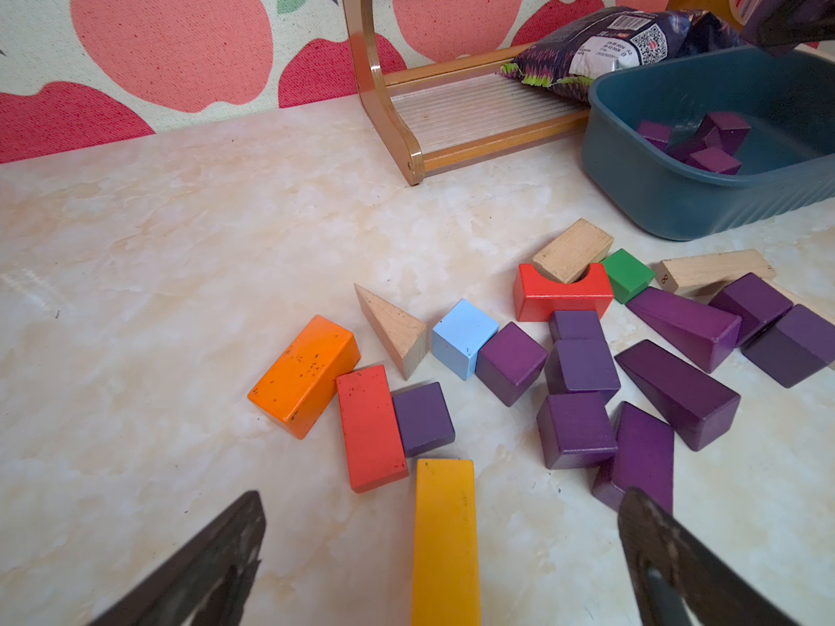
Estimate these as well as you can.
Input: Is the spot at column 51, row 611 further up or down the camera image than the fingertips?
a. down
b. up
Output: a
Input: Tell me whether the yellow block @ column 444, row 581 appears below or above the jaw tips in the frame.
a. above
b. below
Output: b
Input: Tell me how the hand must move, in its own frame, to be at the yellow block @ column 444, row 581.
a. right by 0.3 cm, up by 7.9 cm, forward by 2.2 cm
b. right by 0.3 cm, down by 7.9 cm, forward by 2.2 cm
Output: b
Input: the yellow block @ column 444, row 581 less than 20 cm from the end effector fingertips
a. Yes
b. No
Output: a
